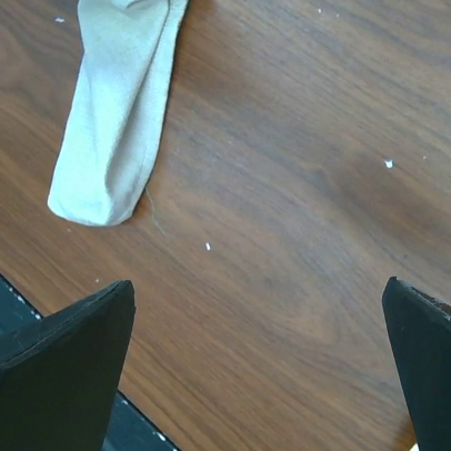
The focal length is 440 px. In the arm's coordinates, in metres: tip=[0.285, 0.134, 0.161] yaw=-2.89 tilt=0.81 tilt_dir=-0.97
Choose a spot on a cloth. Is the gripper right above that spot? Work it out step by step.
Cloth: pixel (133, 1)
Going straight down, the gripper lands at: (338, 235)
Gap right in the image: about -0.130 m
Gap up in the image: about 0.152 m
Image right, in the arm's axes = (cos(yaw), sin(yaw)) = (cos(-2.89), sin(-2.89)) = (-0.969, -0.249)
Image up, in the arm's axes = (-sin(yaw), cos(yaw)) = (0.249, -0.969)
Move = gap right * image right + gap up * image up = -0.130 * (-0.969, -0.249) + 0.152 * (0.249, -0.969) = (0.164, -0.115) m
Goal = tip + move = (0.285, 0.134) + (0.164, -0.115) = (0.449, 0.019) m
Distance to move = sqrt(0.164^2 + (-0.115)^2) = 0.200 m
Lined up (within 0.02 m)? 0.200 >= 0.02, so no
